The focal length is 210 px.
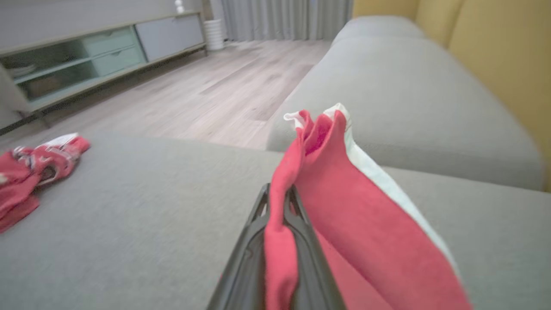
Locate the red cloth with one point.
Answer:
[344, 206]

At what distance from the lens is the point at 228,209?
248 mm

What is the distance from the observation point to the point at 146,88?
6.366 ft

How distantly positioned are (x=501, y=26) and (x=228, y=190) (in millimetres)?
995

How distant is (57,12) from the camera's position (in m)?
1.586

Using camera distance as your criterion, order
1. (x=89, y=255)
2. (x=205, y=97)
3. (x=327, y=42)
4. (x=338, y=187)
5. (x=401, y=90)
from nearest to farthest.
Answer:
1. (x=338, y=187)
2. (x=89, y=255)
3. (x=401, y=90)
4. (x=205, y=97)
5. (x=327, y=42)

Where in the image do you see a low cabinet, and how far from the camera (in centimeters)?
(98, 56), 164.2 centimeters

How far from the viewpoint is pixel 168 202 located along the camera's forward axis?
0.869ft

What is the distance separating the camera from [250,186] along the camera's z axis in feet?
0.919

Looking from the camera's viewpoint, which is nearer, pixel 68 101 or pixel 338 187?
pixel 338 187

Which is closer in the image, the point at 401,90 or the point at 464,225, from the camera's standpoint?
the point at 464,225

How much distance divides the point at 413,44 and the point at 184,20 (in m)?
2.408

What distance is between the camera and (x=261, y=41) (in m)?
3.318

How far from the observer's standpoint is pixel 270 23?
325.4cm

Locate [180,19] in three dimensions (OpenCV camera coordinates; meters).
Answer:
(-1.037, -1.658, 2.252)

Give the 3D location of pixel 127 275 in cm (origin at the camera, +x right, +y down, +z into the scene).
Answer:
(-13.9, 9.7, 19.5)

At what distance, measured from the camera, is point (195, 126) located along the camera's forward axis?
129.1 centimetres

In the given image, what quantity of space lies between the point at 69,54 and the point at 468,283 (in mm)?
2572

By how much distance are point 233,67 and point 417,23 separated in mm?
1764
